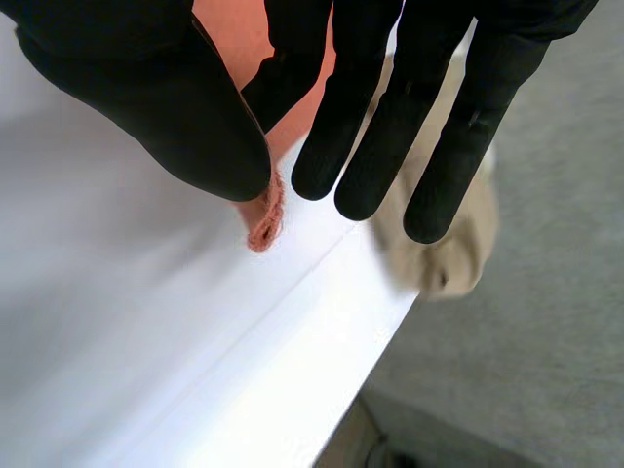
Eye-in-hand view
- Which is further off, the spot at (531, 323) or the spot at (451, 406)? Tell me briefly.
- The spot at (451, 406) is the more distant one.
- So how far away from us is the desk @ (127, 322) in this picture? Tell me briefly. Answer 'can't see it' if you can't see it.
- I'd say 20.9 cm.
